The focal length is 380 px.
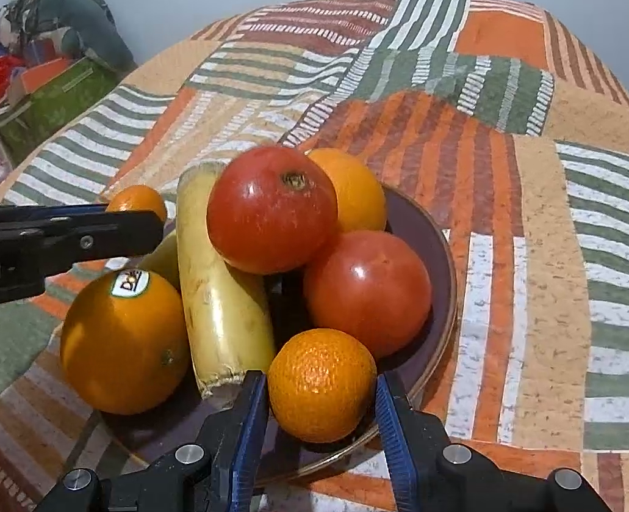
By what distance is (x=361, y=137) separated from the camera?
0.287 meters

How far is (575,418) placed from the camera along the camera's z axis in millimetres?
121

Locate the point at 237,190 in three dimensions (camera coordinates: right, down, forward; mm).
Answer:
(-25, -22, 120)

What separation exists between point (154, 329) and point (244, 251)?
0.156 feet

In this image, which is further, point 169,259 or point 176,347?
point 169,259

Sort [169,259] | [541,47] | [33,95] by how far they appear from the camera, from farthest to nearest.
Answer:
[33,95], [541,47], [169,259]

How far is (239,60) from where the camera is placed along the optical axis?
42.2 cm

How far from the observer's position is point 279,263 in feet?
0.409

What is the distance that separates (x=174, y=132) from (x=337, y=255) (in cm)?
32.2

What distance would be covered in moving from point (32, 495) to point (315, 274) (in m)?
0.183

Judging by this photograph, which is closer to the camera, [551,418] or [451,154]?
[551,418]

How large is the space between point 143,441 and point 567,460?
17.9 cm

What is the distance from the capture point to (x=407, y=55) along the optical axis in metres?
0.372

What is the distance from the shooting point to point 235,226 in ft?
0.396

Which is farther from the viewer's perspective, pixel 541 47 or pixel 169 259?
pixel 541 47

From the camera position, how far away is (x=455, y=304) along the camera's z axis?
14.5 cm

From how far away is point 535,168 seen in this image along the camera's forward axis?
0.215 m

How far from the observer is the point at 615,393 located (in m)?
0.120

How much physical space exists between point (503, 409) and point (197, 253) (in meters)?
0.142

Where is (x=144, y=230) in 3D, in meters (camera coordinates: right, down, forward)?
(-0.069, -0.012, 0.143)

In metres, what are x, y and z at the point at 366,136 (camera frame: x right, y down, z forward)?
(0.041, -0.095, 0.288)

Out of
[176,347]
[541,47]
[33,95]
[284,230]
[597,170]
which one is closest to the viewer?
[284,230]

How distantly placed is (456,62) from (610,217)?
0.241 meters
